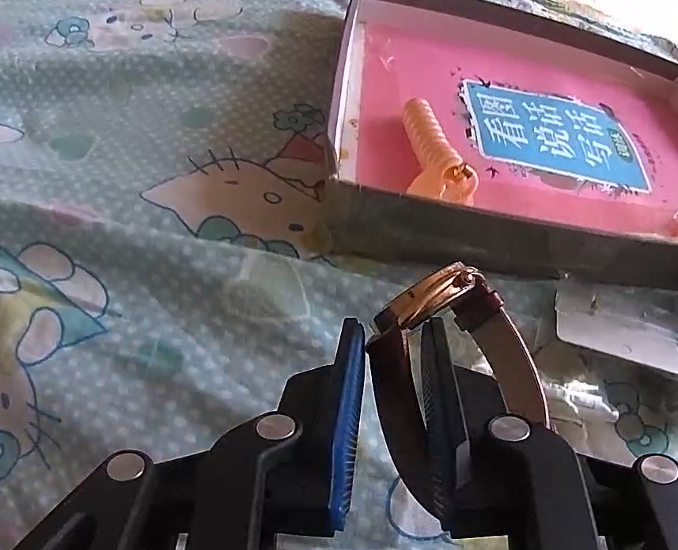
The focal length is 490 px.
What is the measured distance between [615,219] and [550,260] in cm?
7.9

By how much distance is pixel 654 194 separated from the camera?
10.14 inches

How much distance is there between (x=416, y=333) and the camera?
0.393ft

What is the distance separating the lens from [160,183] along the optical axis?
210 millimetres

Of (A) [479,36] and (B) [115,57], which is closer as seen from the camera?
(B) [115,57]

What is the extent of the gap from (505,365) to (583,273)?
0.115 metres

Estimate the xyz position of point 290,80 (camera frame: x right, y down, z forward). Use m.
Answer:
(-0.029, -0.109, 0.260)

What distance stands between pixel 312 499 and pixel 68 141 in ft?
0.763

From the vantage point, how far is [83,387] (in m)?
0.156

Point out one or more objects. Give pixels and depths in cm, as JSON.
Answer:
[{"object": "watch", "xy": [455, 299], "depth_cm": 11.9}]

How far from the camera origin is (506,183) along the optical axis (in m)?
0.240

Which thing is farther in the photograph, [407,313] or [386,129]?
[386,129]

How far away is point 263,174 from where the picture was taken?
22.8 cm

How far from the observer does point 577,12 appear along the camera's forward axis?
1.365 ft

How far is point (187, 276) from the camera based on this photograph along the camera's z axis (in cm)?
18.1

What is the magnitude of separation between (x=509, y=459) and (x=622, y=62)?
0.389 metres

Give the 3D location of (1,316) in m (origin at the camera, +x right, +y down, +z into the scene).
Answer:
(-0.136, 0.021, 0.162)

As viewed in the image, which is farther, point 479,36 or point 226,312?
point 479,36
